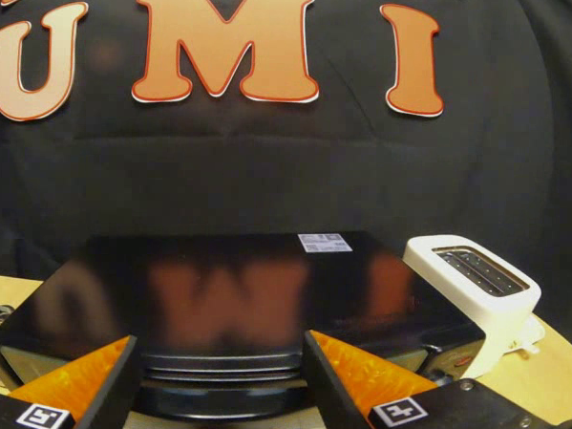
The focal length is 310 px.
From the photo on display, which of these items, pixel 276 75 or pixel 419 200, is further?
pixel 419 200

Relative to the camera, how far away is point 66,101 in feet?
1.523

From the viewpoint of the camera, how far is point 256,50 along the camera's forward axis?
1.627 feet

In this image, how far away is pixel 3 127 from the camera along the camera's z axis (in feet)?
1.478

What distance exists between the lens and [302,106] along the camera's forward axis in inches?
21.35

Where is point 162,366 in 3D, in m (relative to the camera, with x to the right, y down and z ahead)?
(-0.060, 0.093, 0.138)

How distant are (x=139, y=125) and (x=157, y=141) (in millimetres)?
49

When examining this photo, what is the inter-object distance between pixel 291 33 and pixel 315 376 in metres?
0.597

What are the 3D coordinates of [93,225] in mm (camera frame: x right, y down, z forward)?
(-387, 25, 548)

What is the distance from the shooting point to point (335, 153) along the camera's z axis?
578mm

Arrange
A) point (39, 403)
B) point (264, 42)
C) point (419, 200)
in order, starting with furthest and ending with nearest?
1. point (419, 200)
2. point (264, 42)
3. point (39, 403)

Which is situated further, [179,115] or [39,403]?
[179,115]

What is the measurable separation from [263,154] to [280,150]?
0.033 meters

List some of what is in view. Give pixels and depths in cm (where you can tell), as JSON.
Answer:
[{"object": "white slot toaster", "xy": [479, 286], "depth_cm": 28.8}, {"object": "black toaster oven", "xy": [218, 297]}]

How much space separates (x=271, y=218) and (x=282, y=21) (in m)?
0.438

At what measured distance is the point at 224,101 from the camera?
518 mm

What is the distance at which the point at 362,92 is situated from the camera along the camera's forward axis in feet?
1.810

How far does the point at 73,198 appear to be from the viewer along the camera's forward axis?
0.525 metres
